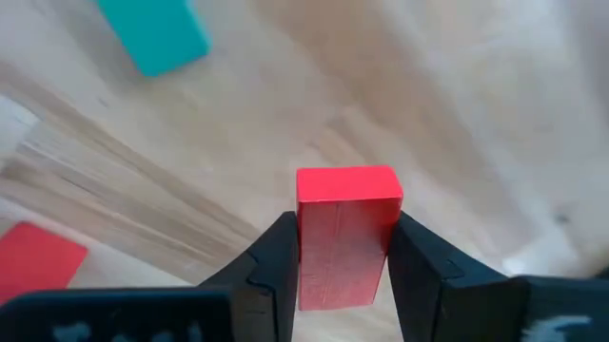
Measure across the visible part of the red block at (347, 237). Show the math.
Real size ≈ 2.7 cm
Opposite edges: (300, 239), (389, 237)
Apparent size = sqrt((389 - 300)^2 + (239 - 237)^2) = 89 px
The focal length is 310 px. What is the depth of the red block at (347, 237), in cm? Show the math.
Distance = focal length * real size / apparent size = 310 * 2.7 / 89 = 9.4 cm
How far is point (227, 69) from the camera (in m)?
0.123
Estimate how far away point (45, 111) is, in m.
0.118
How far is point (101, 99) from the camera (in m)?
0.119
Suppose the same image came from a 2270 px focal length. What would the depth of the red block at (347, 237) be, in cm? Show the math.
Distance = focal length * real size / apparent size = 2270 * 2.7 / 89 = 68.9 cm
